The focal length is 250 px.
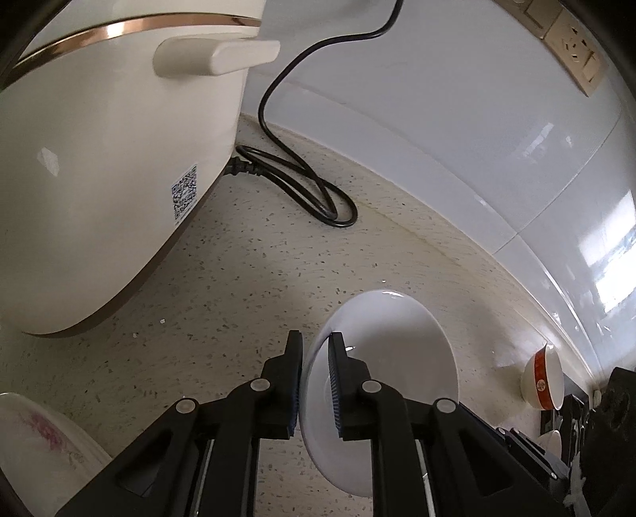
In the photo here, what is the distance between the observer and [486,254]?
27.7 centimetres

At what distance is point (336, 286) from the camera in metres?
0.206

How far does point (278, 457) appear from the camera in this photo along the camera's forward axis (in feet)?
0.398

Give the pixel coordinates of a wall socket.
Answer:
(573, 43)

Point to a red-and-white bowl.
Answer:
(543,377)

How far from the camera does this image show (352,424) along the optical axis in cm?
6.4

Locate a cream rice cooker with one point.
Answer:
[99, 159]

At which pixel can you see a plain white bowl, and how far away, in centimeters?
(394, 358), 14.7 centimeters

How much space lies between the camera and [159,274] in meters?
0.153

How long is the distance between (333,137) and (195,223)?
170 millimetres

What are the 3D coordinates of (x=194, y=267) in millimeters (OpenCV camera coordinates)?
(-88, -2, 167)

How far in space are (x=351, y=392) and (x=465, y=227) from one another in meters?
0.280

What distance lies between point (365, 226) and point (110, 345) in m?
0.257

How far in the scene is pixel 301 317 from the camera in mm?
180

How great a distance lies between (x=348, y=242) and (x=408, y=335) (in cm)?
11.8

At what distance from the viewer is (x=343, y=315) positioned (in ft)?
0.413

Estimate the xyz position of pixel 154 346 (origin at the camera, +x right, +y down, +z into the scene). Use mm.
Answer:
(-102, 48, 128)

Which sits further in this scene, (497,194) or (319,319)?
(497,194)

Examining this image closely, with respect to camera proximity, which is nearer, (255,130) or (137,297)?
(137,297)

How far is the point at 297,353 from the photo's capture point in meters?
0.099

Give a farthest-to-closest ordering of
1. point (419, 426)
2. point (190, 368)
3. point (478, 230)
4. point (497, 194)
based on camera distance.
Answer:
point (478, 230)
point (497, 194)
point (190, 368)
point (419, 426)
